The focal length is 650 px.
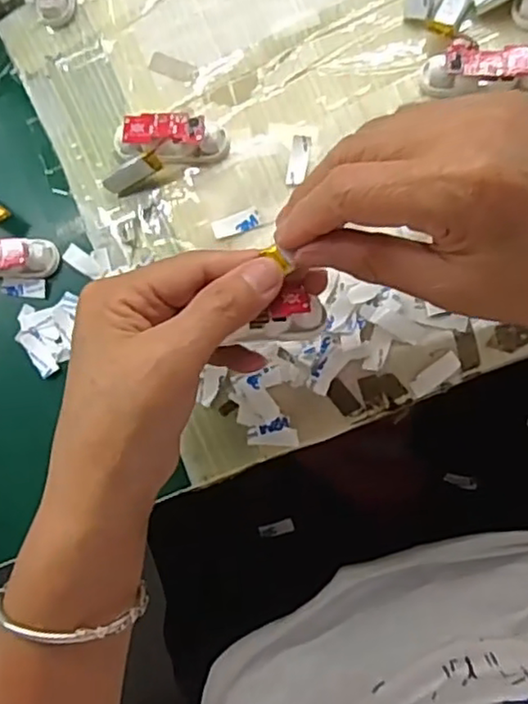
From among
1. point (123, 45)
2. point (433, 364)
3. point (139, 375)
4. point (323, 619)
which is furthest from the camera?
point (323, 619)

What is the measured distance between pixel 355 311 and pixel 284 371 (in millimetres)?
48

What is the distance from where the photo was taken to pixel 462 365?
0.331 metres

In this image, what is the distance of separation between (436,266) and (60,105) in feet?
0.816

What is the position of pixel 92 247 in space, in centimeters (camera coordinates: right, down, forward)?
(-9.6, -5.8, 36.0)

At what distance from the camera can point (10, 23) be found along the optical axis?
37.5 centimetres

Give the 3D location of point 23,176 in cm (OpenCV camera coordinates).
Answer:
(-13.9, -10.1, 36.7)

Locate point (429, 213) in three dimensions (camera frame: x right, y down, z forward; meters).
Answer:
(0.054, -0.046, 0.214)

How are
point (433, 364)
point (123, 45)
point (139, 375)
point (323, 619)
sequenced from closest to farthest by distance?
point (139, 375)
point (433, 364)
point (123, 45)
point (323, 619)

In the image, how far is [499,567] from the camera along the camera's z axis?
40.2cm

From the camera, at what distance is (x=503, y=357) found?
0.330m

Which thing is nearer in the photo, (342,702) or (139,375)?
(139,375)

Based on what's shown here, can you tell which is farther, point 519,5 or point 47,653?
point 519,5

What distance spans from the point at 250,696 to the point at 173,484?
0.174 meters

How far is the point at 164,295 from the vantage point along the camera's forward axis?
0.262 m

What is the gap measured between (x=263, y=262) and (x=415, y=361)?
112mm

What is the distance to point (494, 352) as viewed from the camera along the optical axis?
33.0cm

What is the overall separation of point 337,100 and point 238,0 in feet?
0.270

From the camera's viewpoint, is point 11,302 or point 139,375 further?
point 11,302

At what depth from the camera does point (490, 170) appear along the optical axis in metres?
0.201

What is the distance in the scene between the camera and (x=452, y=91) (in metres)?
0.340

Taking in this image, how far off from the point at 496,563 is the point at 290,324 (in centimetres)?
23.0

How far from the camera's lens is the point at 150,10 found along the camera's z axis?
367mm
